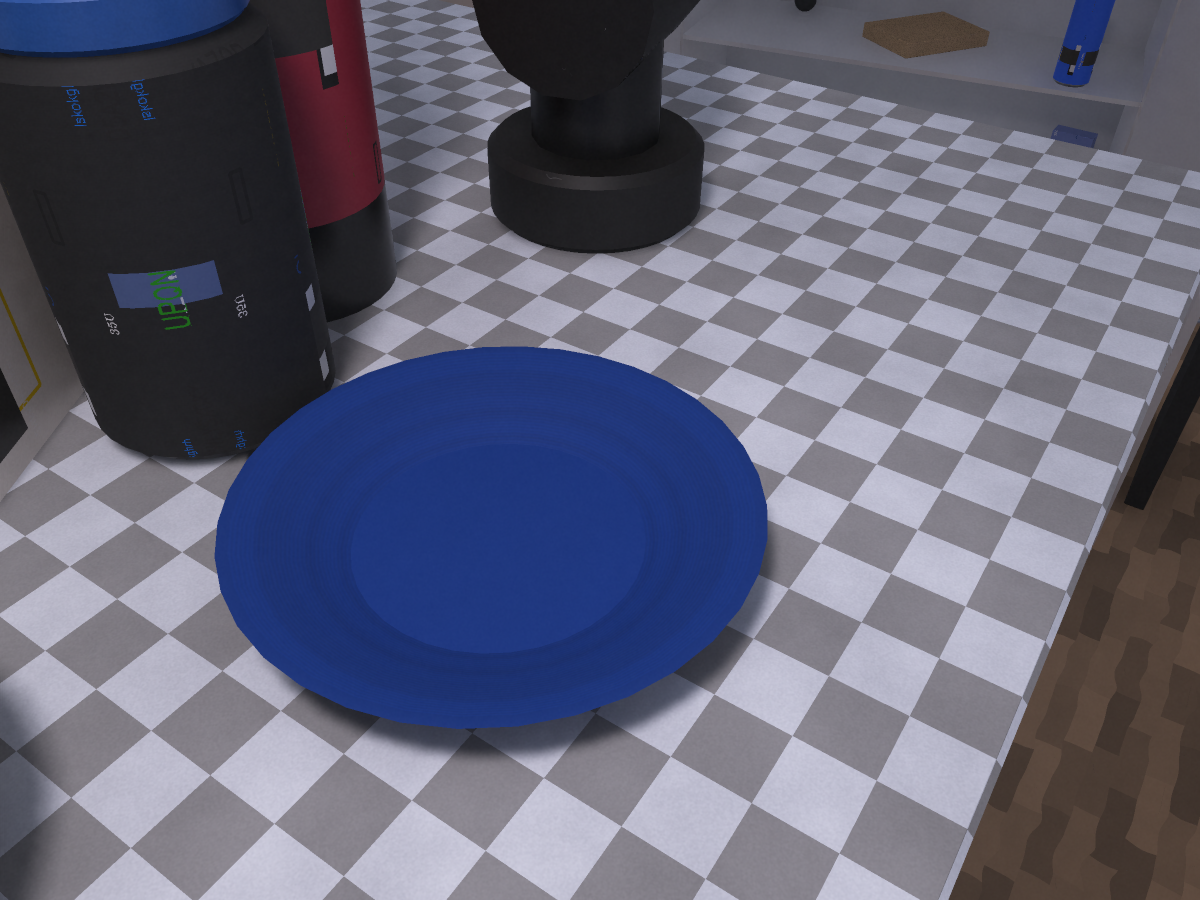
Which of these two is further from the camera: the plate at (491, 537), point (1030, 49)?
Of the plate at (491, 537) and point (1030, 49), the camera is farther from point (1030, 49).

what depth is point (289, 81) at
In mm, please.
From the lens, point (289, 81) is about 326 millimetres away.

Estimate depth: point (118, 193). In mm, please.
Relative to the camera, point (118, 193) sits at a depth of 256 millimetres.

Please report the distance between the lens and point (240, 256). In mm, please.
Point (240, 256) lies at roughly 282 millimetres from the camera.

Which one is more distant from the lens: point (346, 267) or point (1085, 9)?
Of point (346, 267) and point (1085, 9), the camera is farther from point (1085, 9).

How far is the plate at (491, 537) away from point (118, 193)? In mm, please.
Point (118, 193) lies at a distance from the plate at (491, 537) of about 134 millimetres.

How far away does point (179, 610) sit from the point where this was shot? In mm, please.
From where the picture was taken, point (179, 610) is about 272 millimetres away.

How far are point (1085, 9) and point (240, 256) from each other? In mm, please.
Measured point to point, point (1085, 9) and point (240, 256) are 1555 millimetres apart.

